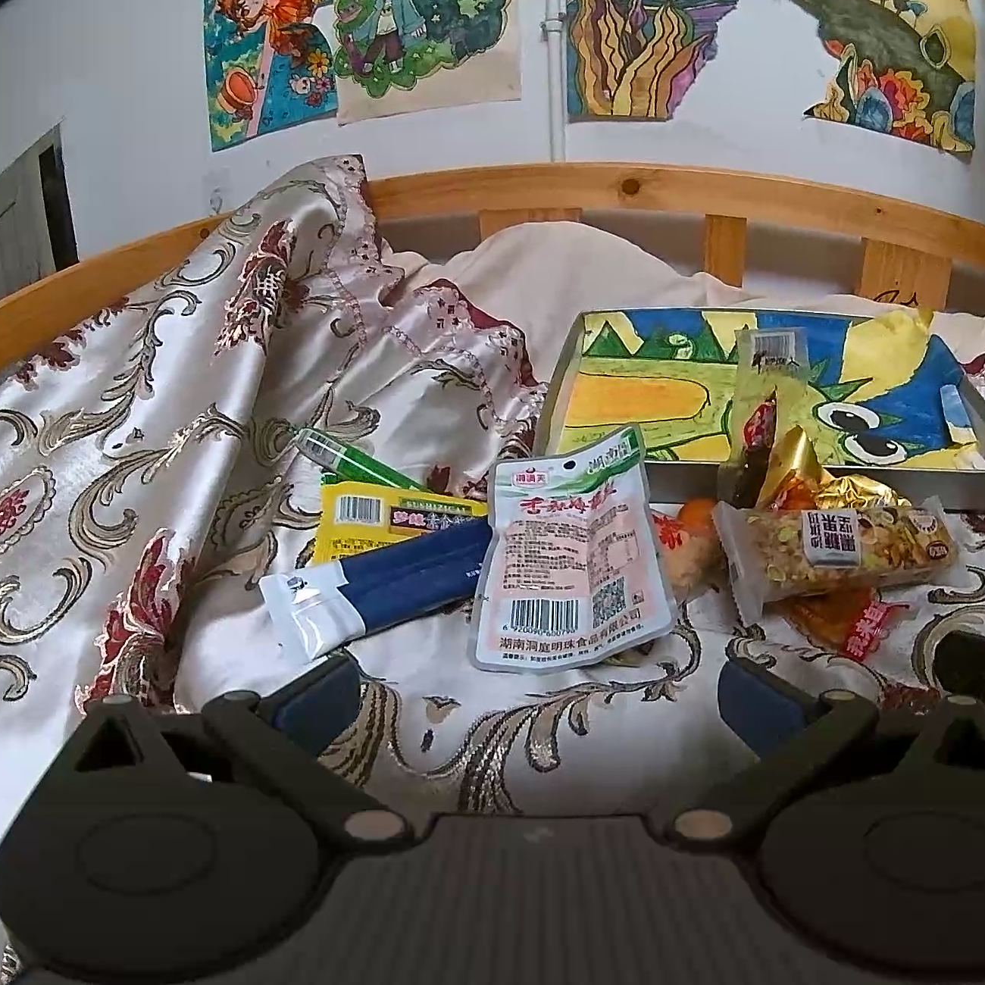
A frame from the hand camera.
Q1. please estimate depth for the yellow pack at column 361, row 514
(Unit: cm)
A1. It's 29.1 centimeters away.

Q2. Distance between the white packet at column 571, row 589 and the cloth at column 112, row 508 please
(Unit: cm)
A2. approx 27.5 centimeters

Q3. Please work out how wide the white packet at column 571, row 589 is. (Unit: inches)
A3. Something like 3.4 inches.

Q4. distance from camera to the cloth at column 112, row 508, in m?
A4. It's roughly 0.266 meters from the lens.

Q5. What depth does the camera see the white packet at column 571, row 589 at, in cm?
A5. About 27.1 centimeters from the camera.

